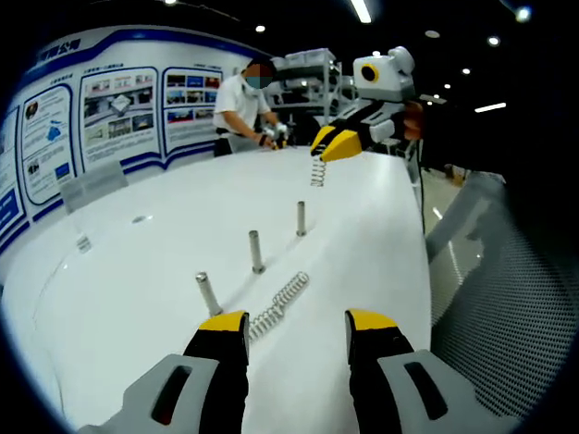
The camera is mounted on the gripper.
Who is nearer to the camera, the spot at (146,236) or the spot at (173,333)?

The spot at (173,333) is in front.

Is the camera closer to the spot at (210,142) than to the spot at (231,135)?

no

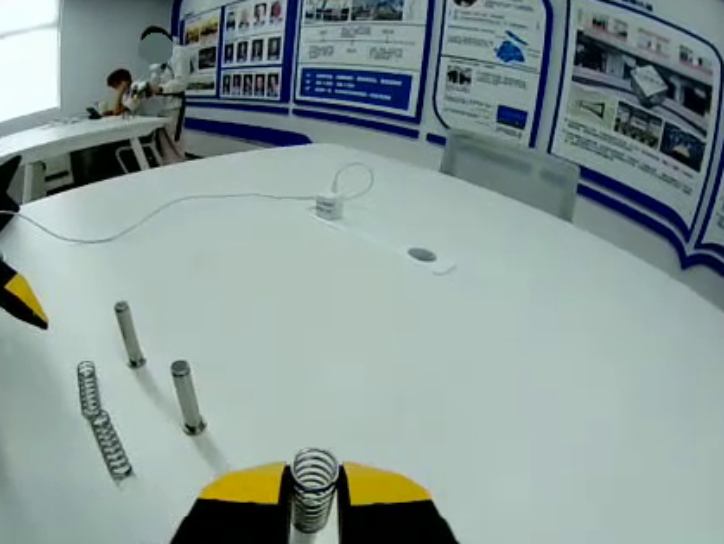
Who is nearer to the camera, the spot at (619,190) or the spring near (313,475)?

The spring near (313,475) is in front.

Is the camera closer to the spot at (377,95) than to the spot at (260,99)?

yes

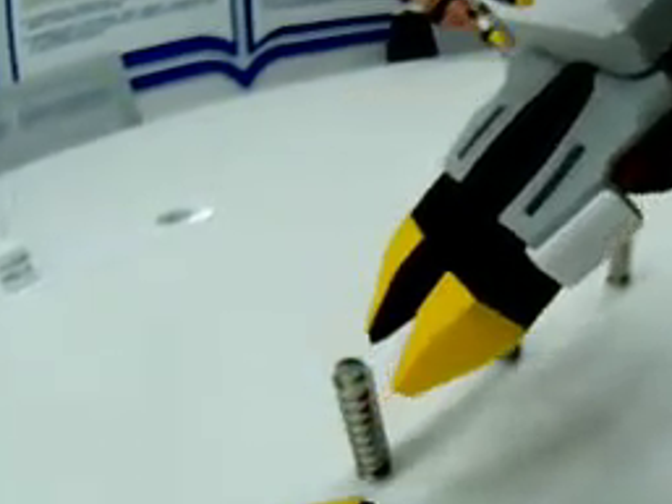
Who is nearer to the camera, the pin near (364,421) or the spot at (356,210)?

The pin near (364,421) is in front.

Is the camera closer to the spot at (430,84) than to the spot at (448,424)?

no

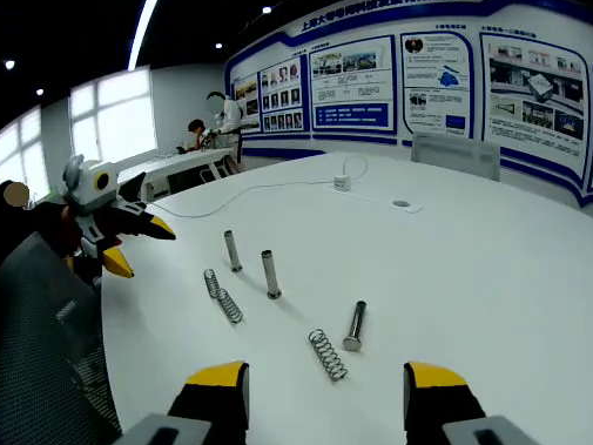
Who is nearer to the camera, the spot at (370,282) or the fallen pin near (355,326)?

The fallen pin near (355,326) is in front.

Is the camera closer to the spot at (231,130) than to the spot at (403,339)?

no

